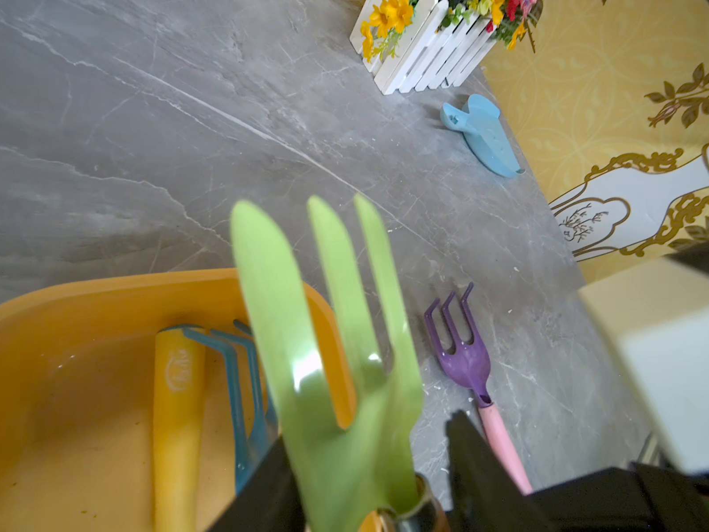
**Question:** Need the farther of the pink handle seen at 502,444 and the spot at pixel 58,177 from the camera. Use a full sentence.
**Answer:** Between the pink handle seen at 502,444 and the spot at pixel 58,177, the one lying at greater depth is the pink handle seen at 502,444.

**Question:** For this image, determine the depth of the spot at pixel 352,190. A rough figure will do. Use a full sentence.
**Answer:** The spot at pixel 352,190 has a depth from the camera of 313 mm.

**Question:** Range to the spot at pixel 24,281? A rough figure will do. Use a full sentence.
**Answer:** The spot at pixel 24,281 lies at roughly 182 mm from the camera.

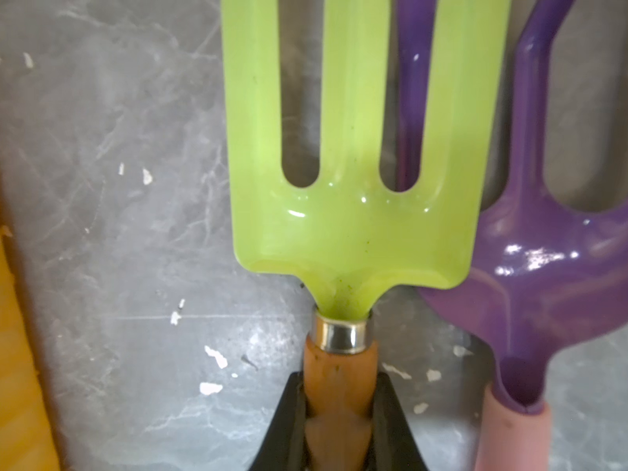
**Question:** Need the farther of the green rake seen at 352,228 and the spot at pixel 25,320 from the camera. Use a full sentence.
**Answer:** Between the green rake seen at 352,228 and the spot at pixel 25,320, the one lying at greater depth is the spot at pixel 25,320.

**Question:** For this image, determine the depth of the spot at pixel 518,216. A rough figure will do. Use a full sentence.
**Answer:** The spot at pixel 518,216 has a depth from the camera of 71 mm.

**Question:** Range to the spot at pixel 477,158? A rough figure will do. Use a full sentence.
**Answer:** The spot at pixel 477,158 lies at roughly 65 mm from the camera.

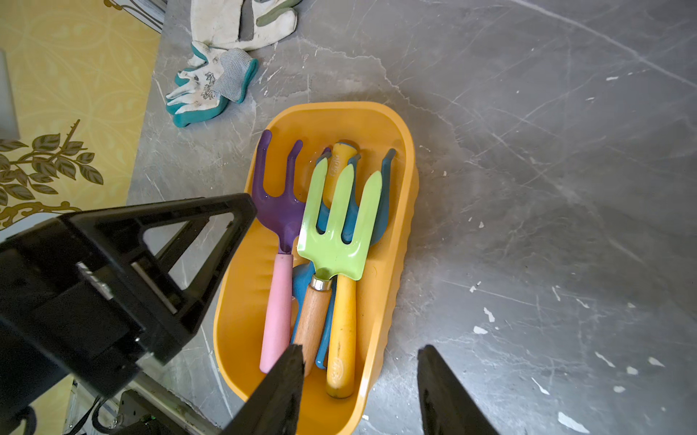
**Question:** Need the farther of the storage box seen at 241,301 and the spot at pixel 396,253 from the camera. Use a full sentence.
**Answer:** Between the storage box seen at 241,301 and the spot at pixel 396,253, the one lying at greater depth is the storage box seen at 241,301.

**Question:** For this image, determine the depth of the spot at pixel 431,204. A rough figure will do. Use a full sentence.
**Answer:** The spot at pixel 431,204 has a depth from the camera of 225 mm.

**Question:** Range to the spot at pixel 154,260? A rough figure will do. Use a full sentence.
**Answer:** The spot at pixel 154,260 lies at roughly 114 mm from the camera.

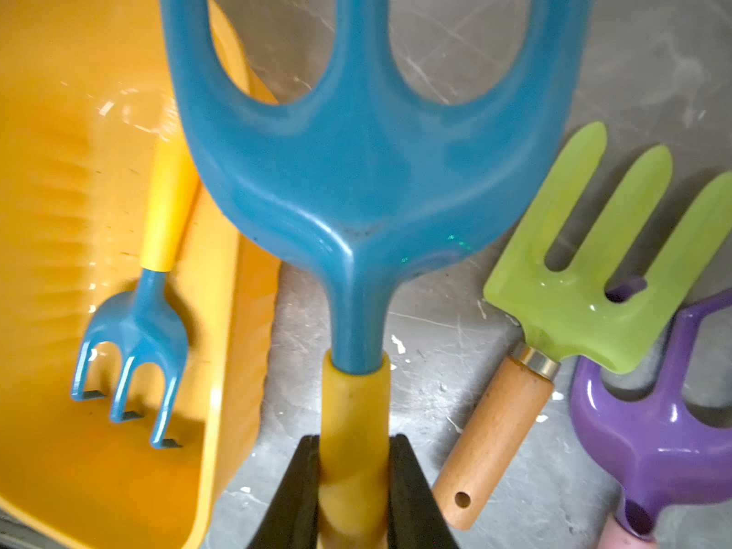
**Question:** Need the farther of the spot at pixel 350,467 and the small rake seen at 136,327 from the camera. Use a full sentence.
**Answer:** Between the spot at pixel 350,467 and the small rake seen at 136,327, the one lying at greater depth is the small rake seen at 136,327.

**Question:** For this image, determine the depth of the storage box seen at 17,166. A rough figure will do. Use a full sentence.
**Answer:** The storage box seen at 17,166 has a depth from the camera of 160 mm.

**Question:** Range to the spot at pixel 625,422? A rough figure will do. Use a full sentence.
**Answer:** The spot at pixel 625,422 lies at roughly 151 mm from the camera.

